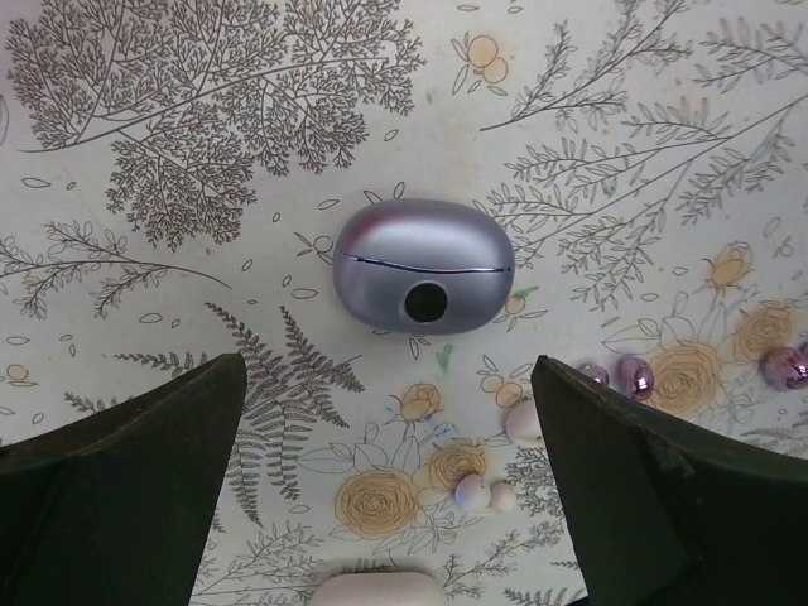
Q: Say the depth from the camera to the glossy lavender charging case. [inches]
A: 6.4
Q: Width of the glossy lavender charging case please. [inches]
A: 2.4
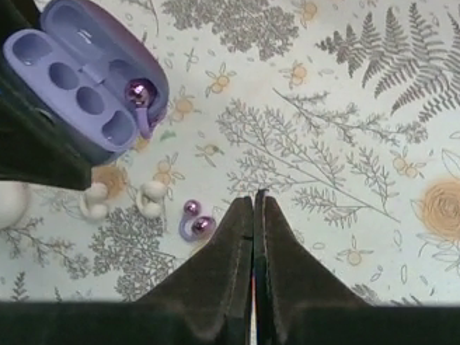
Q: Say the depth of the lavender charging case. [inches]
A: 8.9
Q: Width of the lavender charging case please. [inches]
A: 2.2
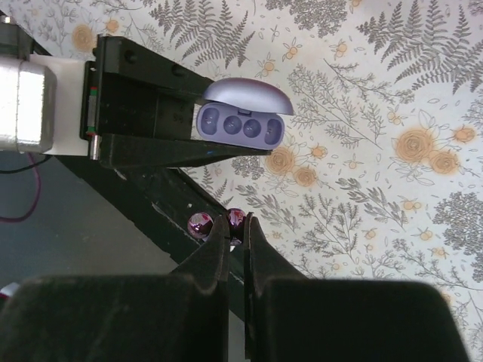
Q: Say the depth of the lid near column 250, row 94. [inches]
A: 7.4
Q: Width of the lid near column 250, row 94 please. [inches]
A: 0.8
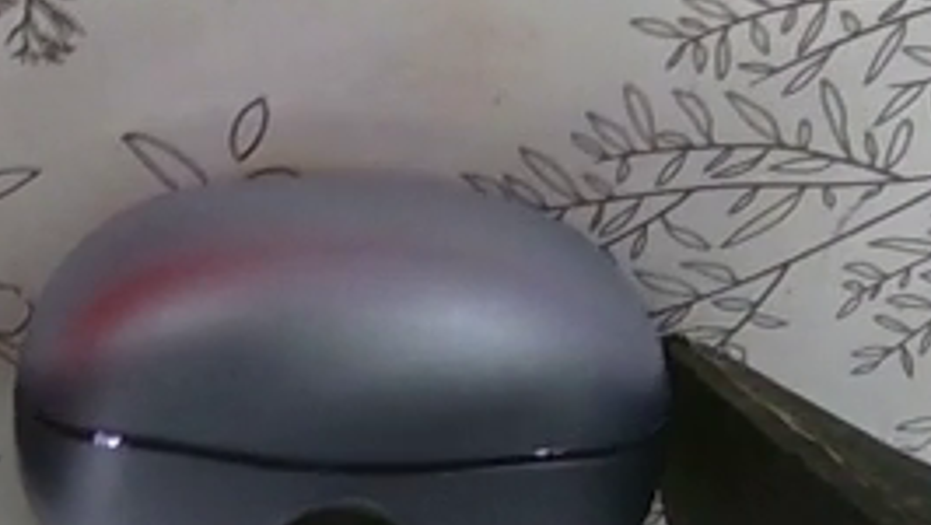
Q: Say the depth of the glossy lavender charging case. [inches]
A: 4.8
